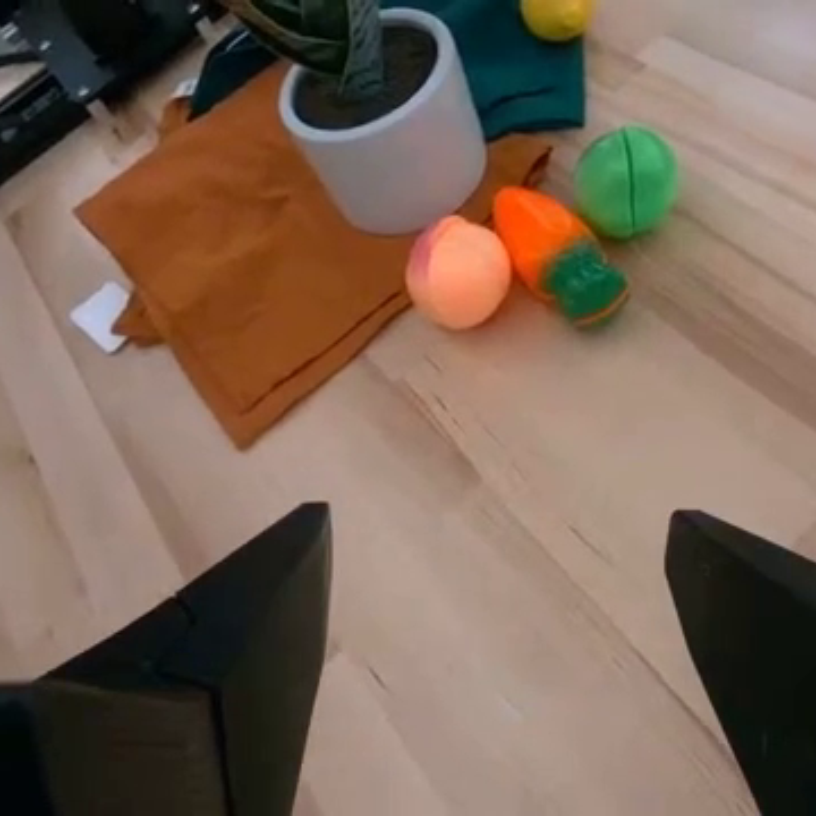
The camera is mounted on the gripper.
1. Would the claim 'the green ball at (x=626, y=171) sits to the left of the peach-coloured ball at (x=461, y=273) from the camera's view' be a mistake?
yes
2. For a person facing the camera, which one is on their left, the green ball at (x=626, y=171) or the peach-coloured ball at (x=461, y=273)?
the green ball
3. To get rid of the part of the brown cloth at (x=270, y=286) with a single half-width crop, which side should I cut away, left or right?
left
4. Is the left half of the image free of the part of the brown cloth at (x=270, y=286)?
no
